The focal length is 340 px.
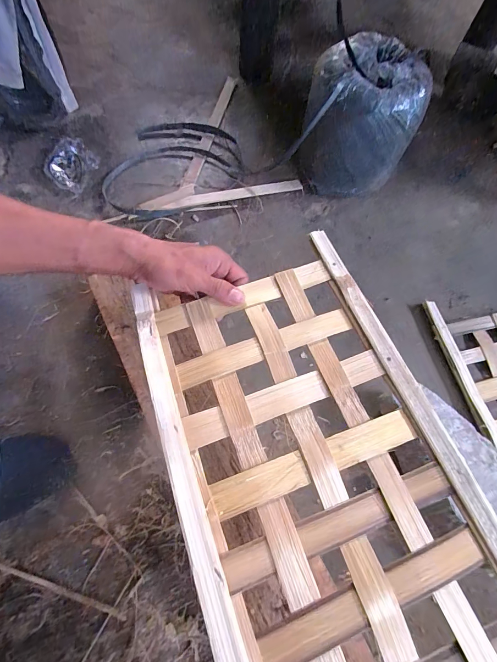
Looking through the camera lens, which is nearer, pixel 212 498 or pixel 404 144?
pixel 212 498

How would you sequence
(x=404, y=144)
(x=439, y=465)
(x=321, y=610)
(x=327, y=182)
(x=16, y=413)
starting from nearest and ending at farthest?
(x=321, y=610) < (x=439, y=465) < (x=16, y=413) < (x=404, y=144) < (x=327, y=182)

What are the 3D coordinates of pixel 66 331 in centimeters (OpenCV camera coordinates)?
(-27.3, 0.0, 50.6)

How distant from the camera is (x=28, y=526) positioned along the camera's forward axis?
1.310ft

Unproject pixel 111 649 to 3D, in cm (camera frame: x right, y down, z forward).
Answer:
(-14.7, 34.2, 36.1)

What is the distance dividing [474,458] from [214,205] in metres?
0.546

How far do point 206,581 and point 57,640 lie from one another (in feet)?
0.844

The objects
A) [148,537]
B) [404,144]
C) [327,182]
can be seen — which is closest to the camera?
[148,537]

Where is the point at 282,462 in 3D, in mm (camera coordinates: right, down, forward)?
(28, 111, 283)

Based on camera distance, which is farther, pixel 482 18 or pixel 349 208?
pixel 482 18

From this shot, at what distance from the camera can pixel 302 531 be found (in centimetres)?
26.3

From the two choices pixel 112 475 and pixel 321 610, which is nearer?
pixel 321 610

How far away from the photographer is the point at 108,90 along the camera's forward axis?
28.69 inches

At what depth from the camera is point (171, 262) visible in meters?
0.331

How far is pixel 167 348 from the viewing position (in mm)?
331

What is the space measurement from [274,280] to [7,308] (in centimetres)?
42.1

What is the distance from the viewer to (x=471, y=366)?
20.07 inches

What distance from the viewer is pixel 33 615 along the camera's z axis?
14.51 inches

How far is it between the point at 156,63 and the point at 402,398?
943mm

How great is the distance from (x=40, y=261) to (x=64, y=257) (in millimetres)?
22

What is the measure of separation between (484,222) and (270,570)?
28.04 inches

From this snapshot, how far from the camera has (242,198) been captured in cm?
61.9

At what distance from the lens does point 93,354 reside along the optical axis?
49.3 centimetres
